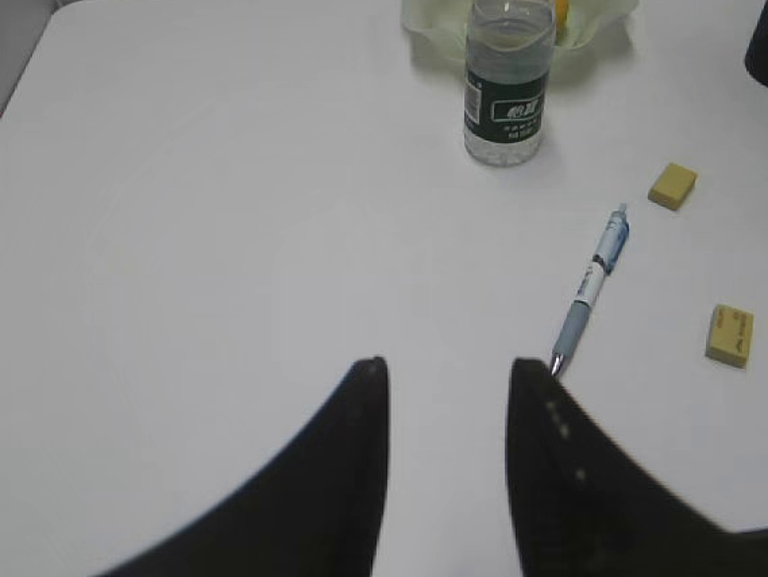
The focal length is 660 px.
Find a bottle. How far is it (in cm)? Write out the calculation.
Location: (510, 22)
Edge pixels: (468, 41), (552, 50)
Span in pixels = √((552 - 468)² + (50 - 41)²) = 84 px
Actual span ≈ 5.6 cm
Depth = focal length · actual span / span in pixels = 660 · 5.6 / 84 = 44.0 cm
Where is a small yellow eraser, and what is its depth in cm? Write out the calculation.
Location: (676, 181)
Edge pixels: (658, 177), (686, 195)
Span in pixels = √((686 - 658)² + (195 - 177)²) = 33 px
Actual span ≈ 2.3 cm
Depth = focal length · actual span / span in pixels = 660 · 2.3 / 33 = 46.0 cm
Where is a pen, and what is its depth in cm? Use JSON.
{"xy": [616, 233], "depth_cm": 44.5}
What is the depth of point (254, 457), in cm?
35.8
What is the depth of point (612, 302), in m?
0.417
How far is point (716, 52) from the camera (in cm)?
58.9
